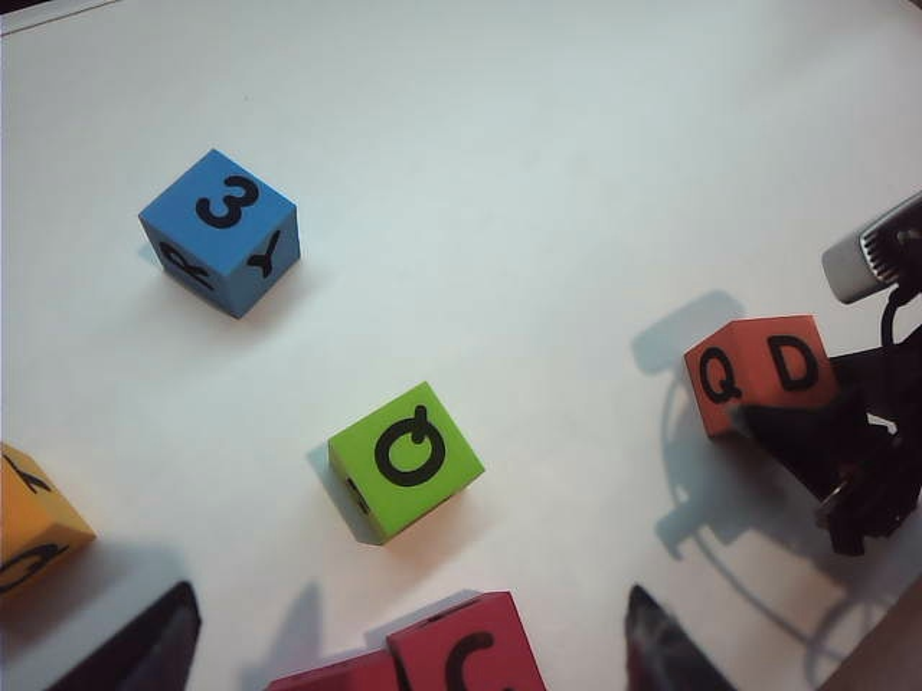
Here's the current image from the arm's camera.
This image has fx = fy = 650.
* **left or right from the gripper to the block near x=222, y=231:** left
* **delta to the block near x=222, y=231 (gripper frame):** left: 110 mm, down: 22 mm, forward: 229 mm
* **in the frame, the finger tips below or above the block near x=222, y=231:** below
